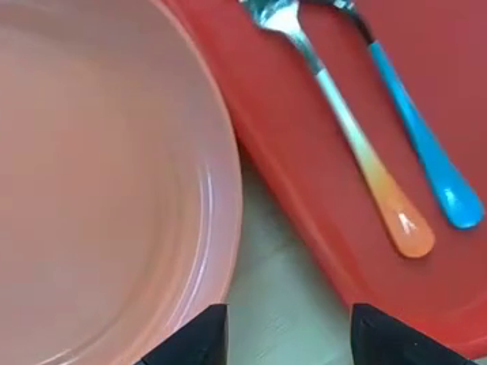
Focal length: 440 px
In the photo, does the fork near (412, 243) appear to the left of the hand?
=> nope
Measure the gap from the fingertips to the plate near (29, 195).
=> It's 17.0 centimetres.
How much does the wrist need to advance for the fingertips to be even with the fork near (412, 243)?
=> That'd be 13.0 centimetres.
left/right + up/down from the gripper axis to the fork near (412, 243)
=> Move 7.5 centimetres right and 2.3 centimetres down.
